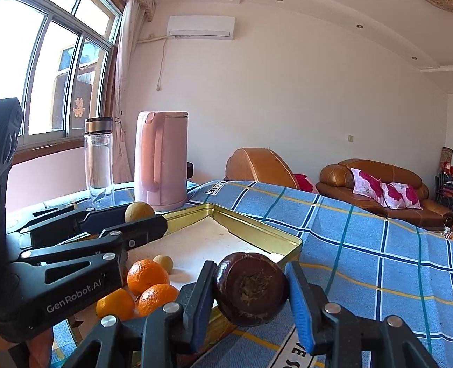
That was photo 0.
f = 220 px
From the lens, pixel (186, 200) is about 2 feet away.
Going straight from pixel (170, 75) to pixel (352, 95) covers 8 feet.
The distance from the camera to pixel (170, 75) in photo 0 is 8 feet.
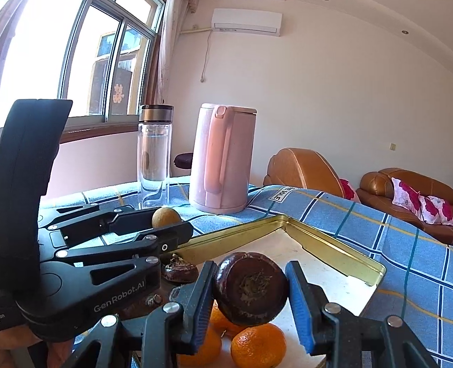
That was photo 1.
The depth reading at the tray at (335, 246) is 1 foot.
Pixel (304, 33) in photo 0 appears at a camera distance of 7 feet.
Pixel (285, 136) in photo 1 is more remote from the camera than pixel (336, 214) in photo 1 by 7 feet.
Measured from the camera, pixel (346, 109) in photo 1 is 7 feet away.
